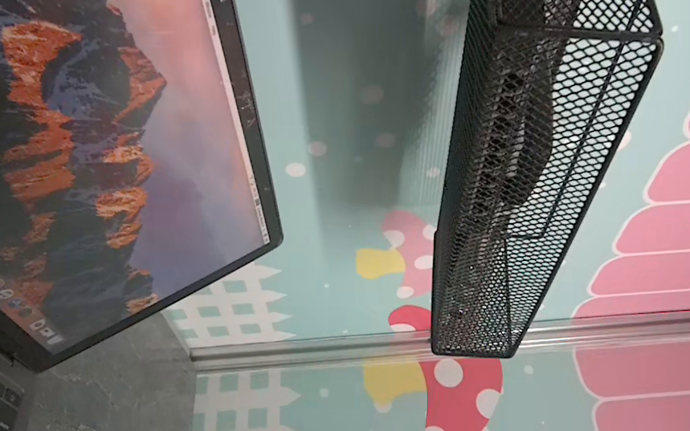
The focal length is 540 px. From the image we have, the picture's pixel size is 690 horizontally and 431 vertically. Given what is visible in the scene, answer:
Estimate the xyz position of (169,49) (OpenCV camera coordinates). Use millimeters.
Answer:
(-88, -78, 283)

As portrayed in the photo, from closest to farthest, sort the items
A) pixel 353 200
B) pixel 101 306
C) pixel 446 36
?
1. pixel 101 306
2. pixel 446 36
3. pixel 353 200

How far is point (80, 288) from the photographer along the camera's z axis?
0.36 meters

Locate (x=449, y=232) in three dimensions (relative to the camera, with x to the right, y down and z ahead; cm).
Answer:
(8.4, 1.4, 42.8)

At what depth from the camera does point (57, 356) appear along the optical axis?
0.39 meters

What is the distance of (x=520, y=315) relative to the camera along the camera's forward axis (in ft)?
1.55

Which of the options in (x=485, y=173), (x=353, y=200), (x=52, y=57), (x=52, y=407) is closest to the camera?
(x=52, y=57)

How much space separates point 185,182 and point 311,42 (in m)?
0.19

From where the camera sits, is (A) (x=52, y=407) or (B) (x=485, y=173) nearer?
(B) (x=485, y=173)

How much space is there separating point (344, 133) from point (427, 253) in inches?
9.61

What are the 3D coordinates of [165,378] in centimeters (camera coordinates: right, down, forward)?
(-23.1, 19.9, 69.0)

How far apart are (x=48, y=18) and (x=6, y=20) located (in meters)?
0.02

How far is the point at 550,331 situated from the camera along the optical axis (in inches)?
35.38

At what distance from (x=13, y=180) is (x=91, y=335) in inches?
5.92

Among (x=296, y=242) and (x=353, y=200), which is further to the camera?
(x=296, y=242)

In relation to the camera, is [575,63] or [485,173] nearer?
[575,63]

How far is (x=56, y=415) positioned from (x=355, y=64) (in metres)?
0.37

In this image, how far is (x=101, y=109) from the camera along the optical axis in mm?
285

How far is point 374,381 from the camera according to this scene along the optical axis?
871 millimetres

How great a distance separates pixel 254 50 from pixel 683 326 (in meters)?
0.85

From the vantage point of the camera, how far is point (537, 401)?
84.2 cm

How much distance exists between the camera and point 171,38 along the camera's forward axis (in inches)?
11.02

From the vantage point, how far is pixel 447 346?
1.776 ft
